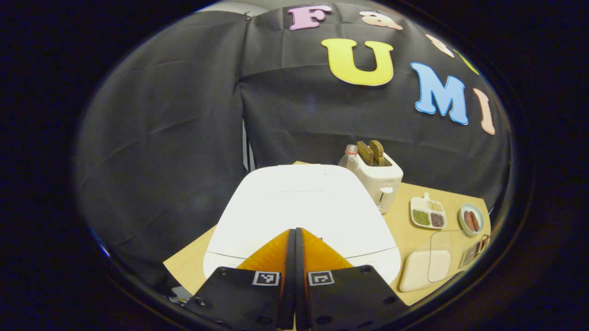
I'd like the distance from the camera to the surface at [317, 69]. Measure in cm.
54.9 centimetres
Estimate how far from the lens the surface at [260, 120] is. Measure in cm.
79.0 centimetres
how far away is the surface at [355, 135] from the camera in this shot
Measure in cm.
63.5 centimetres
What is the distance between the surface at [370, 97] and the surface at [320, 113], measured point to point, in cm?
25.9 centimetres
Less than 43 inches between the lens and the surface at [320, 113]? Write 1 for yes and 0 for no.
1
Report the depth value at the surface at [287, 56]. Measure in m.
0.558 metres
